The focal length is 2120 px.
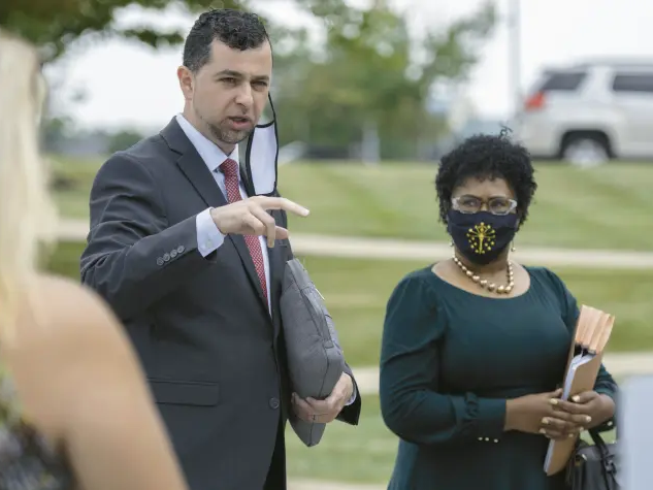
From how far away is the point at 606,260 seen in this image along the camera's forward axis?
2619cm

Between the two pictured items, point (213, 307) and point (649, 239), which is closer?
point (213, 307)

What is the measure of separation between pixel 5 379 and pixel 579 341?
4.05 metres

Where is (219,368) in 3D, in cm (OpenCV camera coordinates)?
(-26, 30, 516)

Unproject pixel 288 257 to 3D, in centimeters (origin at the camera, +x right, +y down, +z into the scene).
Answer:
(-10, 3, 559)

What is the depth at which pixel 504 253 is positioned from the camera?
666cm

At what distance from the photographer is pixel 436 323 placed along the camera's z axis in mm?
6311

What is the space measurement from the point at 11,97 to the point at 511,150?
4375 mm

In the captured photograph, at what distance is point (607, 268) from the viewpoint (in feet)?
83.5

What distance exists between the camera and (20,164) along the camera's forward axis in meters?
2.47

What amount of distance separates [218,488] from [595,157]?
2992 cm

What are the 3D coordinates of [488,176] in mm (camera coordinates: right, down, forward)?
(515, -216, 6725)

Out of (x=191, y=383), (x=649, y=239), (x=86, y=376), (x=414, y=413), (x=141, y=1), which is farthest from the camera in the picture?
(x=649, y=239)

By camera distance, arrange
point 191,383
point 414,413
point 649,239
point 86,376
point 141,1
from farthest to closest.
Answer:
point 649,239, point 141,1, point 414,413, point 191,383, point 86,376

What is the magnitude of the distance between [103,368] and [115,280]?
8.09 ft

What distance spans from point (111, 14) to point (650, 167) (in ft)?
41.6

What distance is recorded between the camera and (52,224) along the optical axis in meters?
2.51

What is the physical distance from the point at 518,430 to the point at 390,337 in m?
0.49

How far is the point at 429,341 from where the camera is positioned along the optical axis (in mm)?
6287

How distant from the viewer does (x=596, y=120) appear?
3371cm

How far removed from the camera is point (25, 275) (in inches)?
94.5

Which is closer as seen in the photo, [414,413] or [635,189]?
[414,413]
